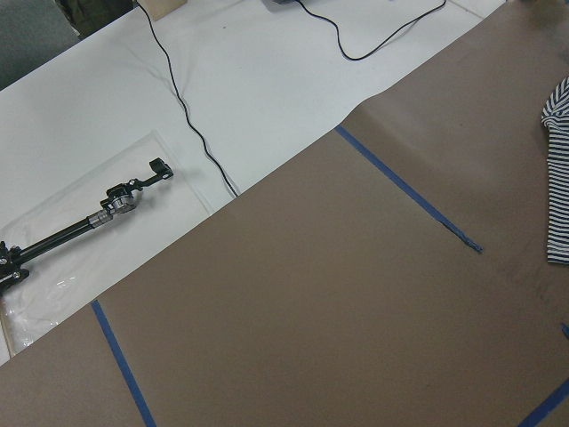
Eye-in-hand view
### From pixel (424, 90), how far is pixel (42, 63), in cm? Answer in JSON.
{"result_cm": 96.4}

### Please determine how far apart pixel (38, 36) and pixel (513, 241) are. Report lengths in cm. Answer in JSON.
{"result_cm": 112.2}

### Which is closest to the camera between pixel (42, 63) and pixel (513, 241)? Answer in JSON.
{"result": "pixel (513, 241)"}

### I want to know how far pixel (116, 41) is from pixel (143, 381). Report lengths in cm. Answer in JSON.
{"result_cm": 78.5}

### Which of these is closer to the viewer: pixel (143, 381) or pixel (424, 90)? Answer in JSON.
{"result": "pixel (143, 381)"}

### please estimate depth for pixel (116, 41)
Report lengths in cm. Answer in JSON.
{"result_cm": 94.2}

